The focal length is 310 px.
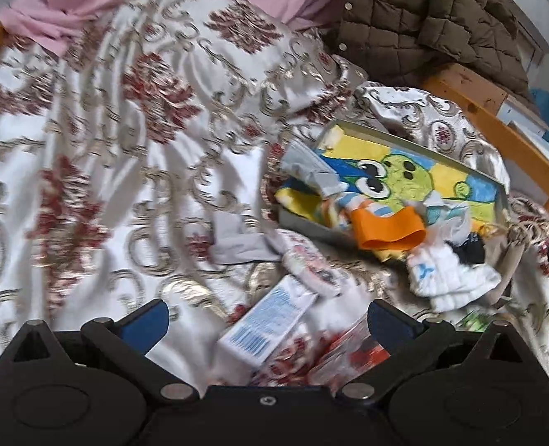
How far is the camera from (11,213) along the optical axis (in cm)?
20.7

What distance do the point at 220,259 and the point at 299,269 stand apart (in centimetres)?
8.6

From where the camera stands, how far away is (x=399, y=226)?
34.3 centimetres

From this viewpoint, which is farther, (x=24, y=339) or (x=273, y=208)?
(x=273, y=208)

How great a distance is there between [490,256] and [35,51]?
3.019 ft

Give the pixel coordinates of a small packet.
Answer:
[265, 330]

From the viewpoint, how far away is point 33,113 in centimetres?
29.7

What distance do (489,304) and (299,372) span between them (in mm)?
252

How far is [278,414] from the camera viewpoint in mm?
53

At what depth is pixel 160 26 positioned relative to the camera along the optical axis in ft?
1.637

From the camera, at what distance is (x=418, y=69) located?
0.713 m

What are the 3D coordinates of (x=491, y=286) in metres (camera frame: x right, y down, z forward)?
(0.273, 0.079, 0.310)

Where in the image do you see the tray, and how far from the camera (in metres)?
(467, 172), 0.490 metres

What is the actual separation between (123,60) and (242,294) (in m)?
0.444

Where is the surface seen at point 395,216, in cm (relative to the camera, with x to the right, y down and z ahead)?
(14.8, -0.8, 35.7)

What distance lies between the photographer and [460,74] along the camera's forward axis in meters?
0.646

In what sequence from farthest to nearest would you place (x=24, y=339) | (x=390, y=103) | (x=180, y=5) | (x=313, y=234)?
1. (x=390, y=103)
2. (x=180, y=5)
3. (x=313, y=234)
4. (x=24, y=339)

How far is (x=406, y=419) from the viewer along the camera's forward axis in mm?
47

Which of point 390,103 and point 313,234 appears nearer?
point 313,234
